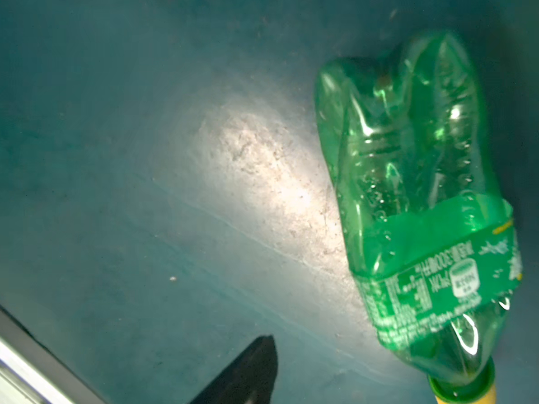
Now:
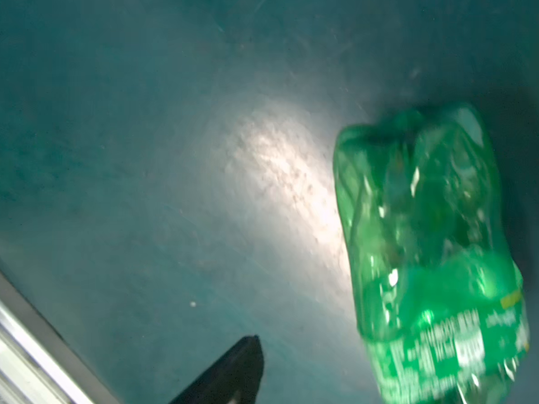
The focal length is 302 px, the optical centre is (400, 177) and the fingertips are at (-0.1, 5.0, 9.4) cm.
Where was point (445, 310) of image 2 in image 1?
[438, 243]
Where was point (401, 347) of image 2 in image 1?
[397, 282]
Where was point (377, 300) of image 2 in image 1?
[369, 237]
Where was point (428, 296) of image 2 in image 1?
[421, 230]
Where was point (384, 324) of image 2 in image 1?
[377, 259]
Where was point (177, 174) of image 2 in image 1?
[147, 139]
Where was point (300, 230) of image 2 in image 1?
[282, 189]
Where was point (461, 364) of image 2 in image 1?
[457, 296]
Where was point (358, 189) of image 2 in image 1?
[344, 115]
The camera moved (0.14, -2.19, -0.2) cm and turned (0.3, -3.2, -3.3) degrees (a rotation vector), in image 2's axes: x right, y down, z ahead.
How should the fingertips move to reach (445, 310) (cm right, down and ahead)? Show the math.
Match in image 1: (438, 243)
Lens distortion: small
With the camera's turn undone = (438, 243) rotated by (-0.3, 3.2, 3.3) degrees = (451, 248)
Shift in y = 248 - 310 = -62 px
Pixels from centre = 248 - 177 = 71 px
Depth = (focal length * move down - pixels from centre * move ahead) / shift = (302 * (-2.19) - 71 * (-0.2)) / (-62) = (-661.38 - (-14.2)) / (-62) = -647.18 / (-62) = 10.4 cm
Right of the camera ≈ 1.5 cm
Down from the camera ≈ 4.3 cm
Offset = (right, down, depth) - fingertips = (1.5, 4.3, 10.4) - (-0.1, 5.0, 9.4) = (1.6, -0.7, 1.0) cm
Between the fingers? maybe
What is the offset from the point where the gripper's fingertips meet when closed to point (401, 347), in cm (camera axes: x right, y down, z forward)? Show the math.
Match in image 1: (397, 282)
Lens distortion: small
With the camera's turn undone = (397, 282) rotated by (-0.3, 3.2, 3.3) degrees = (408, 284)
Shift in y = 284 - 347 = -63 px
Pixels from centre = 284 - 177 = 107 px
Depth = (focal length * move down - pixels from centre * move ahead) / shift = (302 * (-2.19) - 107 * (-0.2)) / (-63) = (-661.38 - (-21.4)) / (-63) = -639.98 / (-63) = 10.2 cm
Right of the camera ≈ 0.0 cm
Down from the camera ≈ 5.4 cm
Offset = (right, down, depth) - fingertips = (0.0, 5.4, 10.2) - (-0.1, 5.0, 9.4) = (0.1, 0.4, 0.8) cm
Between the fingers? maybe
